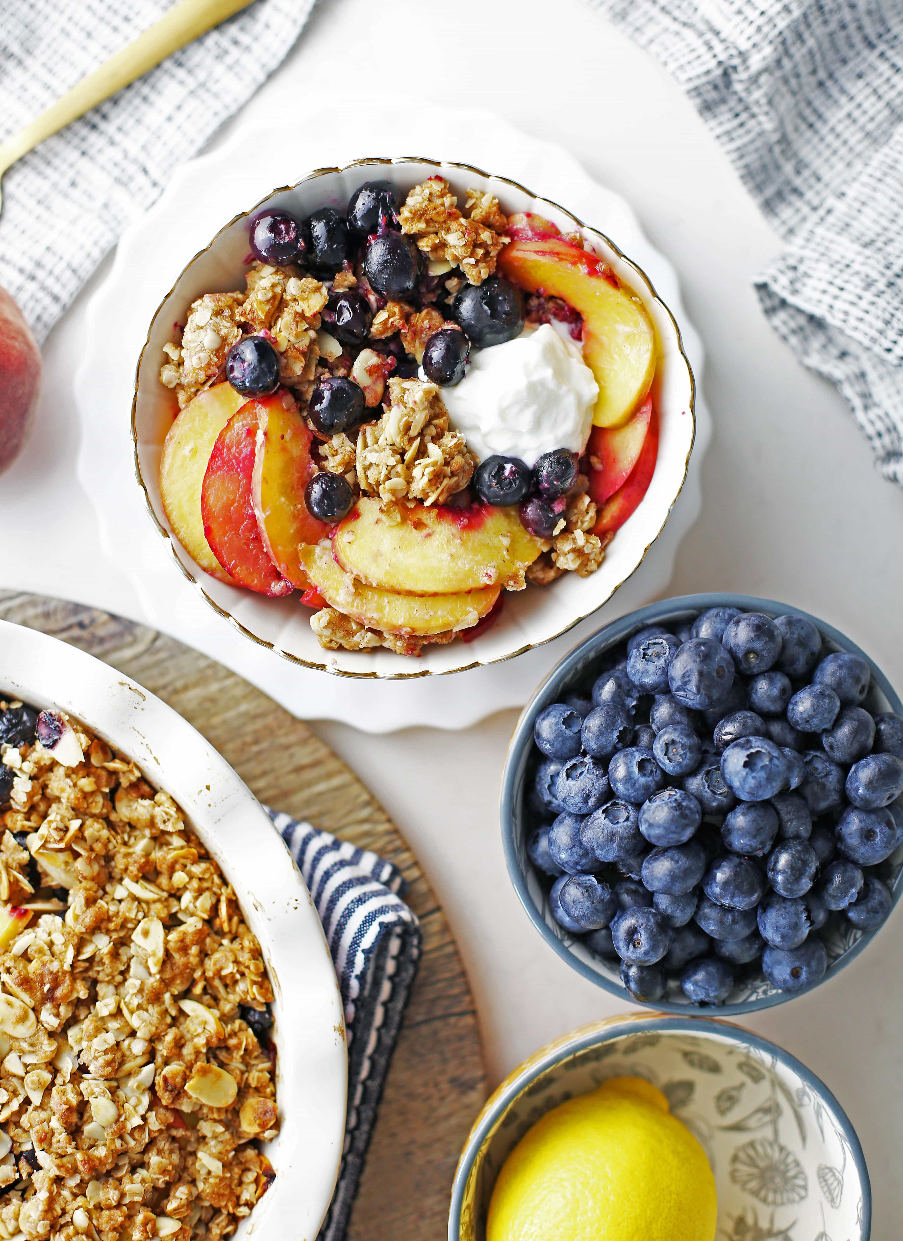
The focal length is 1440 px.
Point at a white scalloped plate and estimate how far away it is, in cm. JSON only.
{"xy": [289, 621], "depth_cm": 40.1}
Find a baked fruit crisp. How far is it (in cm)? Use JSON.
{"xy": [410, 415], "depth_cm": 37.9}
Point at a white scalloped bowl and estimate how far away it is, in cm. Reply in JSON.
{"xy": [524, 604], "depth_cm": 40.6}
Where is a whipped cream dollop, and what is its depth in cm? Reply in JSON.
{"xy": [525, 397], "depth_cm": 37.6}
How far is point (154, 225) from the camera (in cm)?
42.9
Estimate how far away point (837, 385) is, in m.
0.45
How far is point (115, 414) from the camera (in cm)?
43.8
